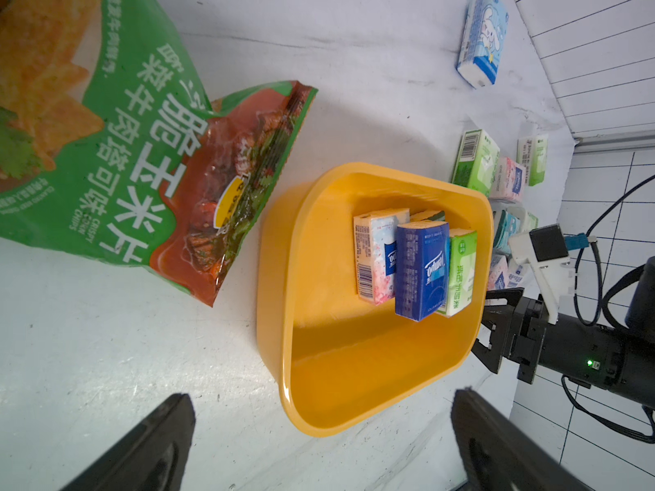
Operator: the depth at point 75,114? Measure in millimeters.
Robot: Point 75,114 sits about 95 mm away.
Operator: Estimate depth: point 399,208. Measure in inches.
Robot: 10.0 in or so.
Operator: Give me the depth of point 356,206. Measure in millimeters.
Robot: Somewhere near 245 mm.
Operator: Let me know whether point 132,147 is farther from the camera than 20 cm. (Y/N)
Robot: N.
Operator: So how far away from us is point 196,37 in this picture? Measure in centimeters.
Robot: Point 196,37 sits about 15.5 cm away.
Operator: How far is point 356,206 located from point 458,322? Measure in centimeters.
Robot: It comes to 16.3 cm.
